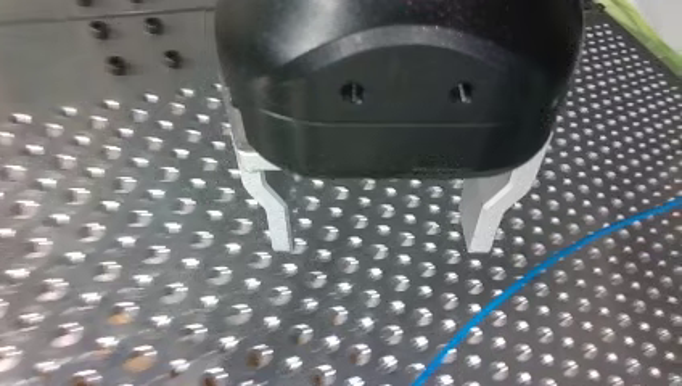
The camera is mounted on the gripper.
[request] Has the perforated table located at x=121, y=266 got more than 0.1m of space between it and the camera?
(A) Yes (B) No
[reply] (A)
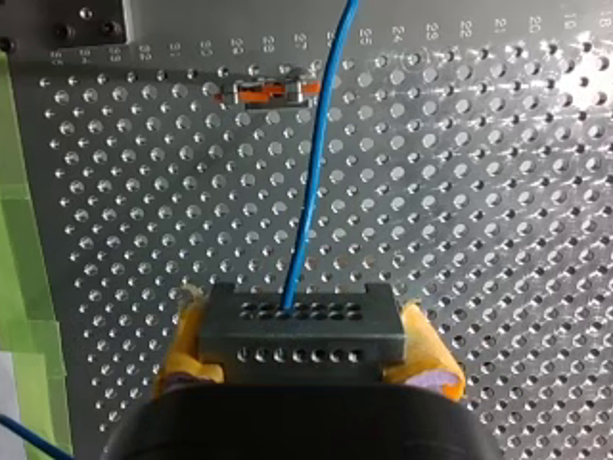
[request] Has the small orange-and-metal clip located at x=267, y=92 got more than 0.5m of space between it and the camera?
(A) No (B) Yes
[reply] (A)
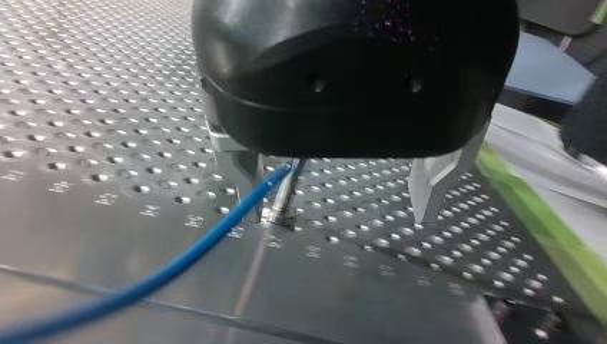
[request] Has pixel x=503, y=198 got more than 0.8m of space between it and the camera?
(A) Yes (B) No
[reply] (B)
